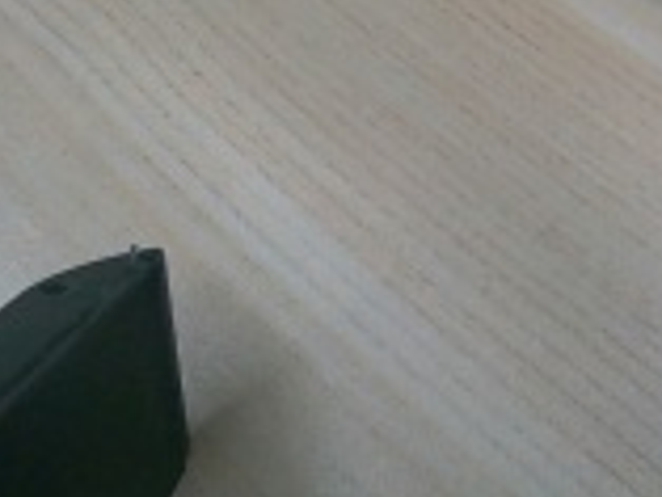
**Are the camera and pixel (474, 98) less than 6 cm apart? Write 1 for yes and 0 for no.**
0

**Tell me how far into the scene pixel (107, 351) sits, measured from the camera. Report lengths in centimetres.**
Roughly 8.0 cm.

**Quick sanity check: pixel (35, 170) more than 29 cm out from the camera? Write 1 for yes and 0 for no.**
0

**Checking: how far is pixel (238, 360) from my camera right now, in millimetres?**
Roughly 106 mm.

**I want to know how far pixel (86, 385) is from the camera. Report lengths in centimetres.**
Roughly 7.8 cm.

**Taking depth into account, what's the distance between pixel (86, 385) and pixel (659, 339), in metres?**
Roughly 0.059 m.

